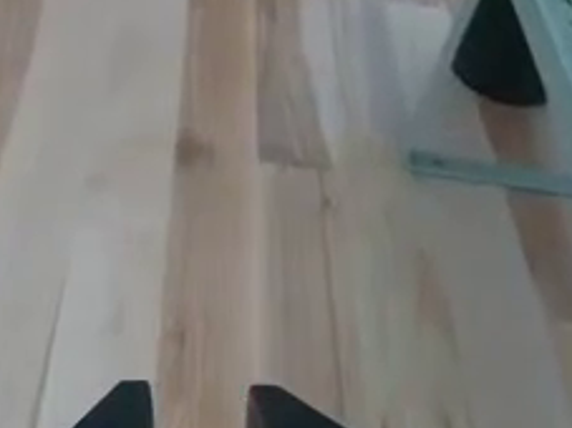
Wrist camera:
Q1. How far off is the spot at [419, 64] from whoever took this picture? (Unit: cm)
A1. 54.2 cm.

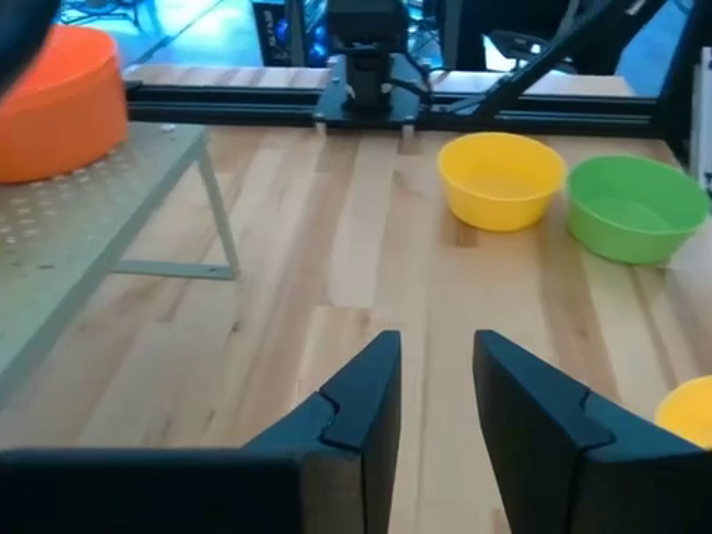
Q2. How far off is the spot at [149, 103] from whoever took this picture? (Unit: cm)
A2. 67.1 cm.

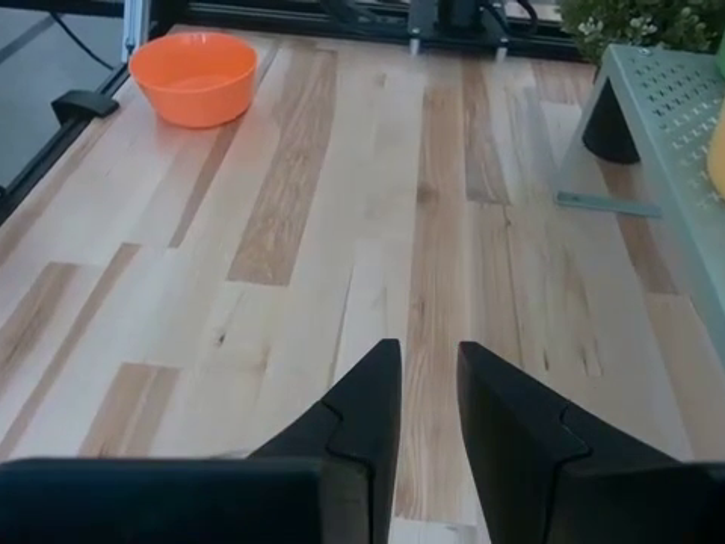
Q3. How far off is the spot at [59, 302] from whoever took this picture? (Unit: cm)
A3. 34.5 cm.

